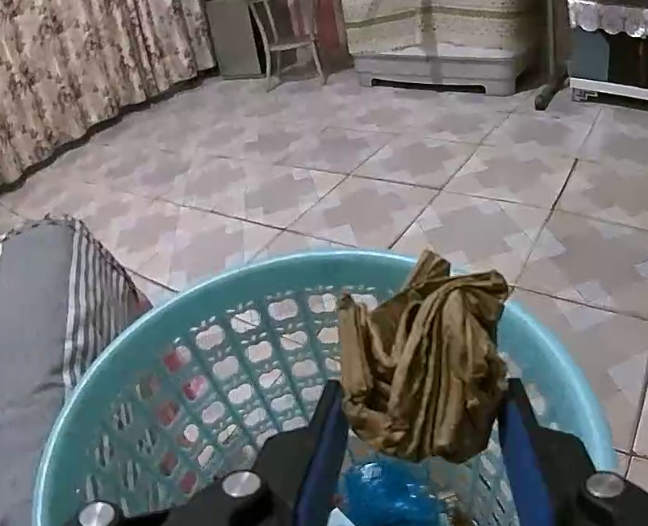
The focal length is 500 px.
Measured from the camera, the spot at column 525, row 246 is 103.7 centimetres away.
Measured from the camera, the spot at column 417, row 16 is 176.2 centimetres away.
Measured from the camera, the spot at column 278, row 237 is 127.2 centimetres away.
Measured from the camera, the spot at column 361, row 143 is 164.4 centimetres away.
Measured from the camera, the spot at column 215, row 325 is 28.4 centimetres away.
